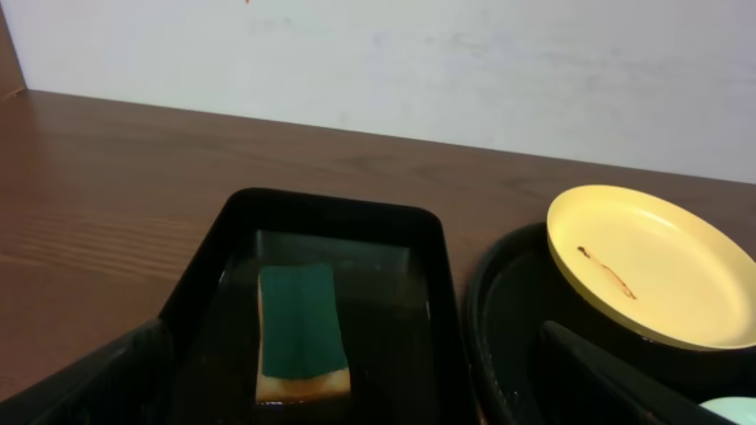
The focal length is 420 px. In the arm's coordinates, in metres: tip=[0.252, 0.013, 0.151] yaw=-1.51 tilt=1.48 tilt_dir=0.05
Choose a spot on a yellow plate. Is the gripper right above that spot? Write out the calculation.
Yellow plate: pixel (654, 262)
Where the gripper would land: below the picture
Offset right in the picture ≈ 0.301 m
Offset up in the picture ≈ 0.231 m
Picture right, in the arm's axes = (cos(yaw), sin(yaw)) = (cos(-1.51), sin(-1.51)) = (0.061, -0.998)
Picture up, in the arm's axes = (-sin(yaw), cos(yaw)) = (0.998, 0.061)
Move = offset right · picture right + offset up · picture up = 0.301 · (0.061, -0.998) + 0.231 · (0.998, 0.061) = (0.249, -0.286) m
Goal = tip + move = (0.252, 0.013) + (0.249, -0.286) = (0.501, -0.273) m
Length of the move = √(0.249² + (-0.286)²) = 0.379 m
Lined up (within 0.02 m)? 0.379 ≥ 0.02, so no
